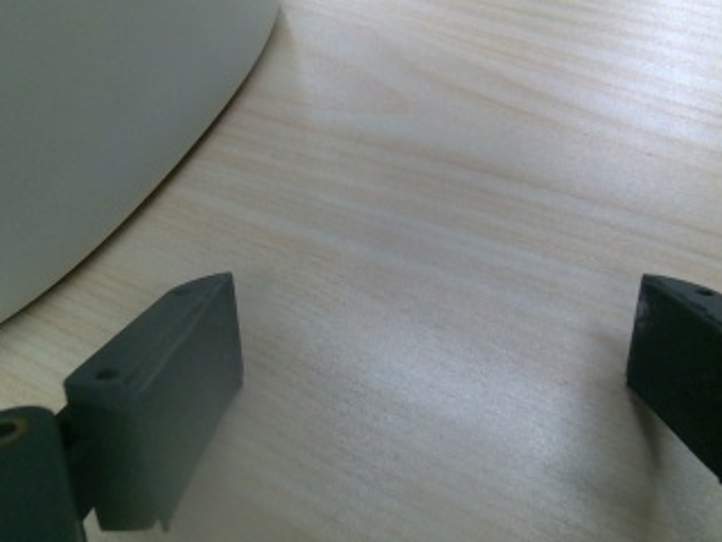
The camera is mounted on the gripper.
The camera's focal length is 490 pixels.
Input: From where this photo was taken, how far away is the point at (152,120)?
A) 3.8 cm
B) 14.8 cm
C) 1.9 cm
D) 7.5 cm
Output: B) 14.8 cm
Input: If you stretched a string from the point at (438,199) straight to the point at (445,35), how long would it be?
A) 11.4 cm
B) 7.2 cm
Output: B) 7.2 cm
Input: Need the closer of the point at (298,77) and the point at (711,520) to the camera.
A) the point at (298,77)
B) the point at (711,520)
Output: B) the point at (711,520)
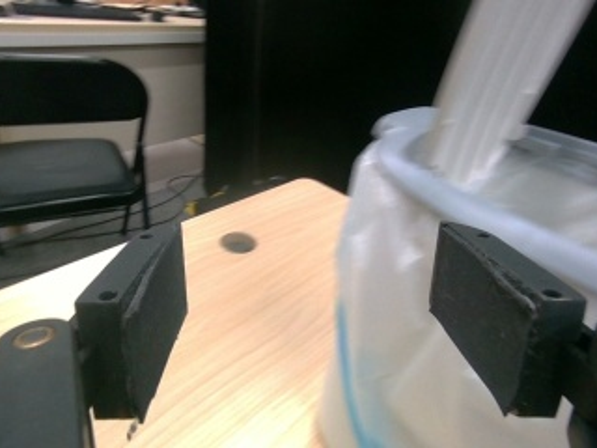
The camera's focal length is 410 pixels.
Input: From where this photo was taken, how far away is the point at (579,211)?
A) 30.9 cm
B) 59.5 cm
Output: A) 30.9 cm
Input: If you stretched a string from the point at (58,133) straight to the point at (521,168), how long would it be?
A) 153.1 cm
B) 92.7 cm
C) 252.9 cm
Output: A) 153.1 cm
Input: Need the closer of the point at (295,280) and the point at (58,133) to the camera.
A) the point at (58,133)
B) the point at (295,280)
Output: B) the point at (295,280)
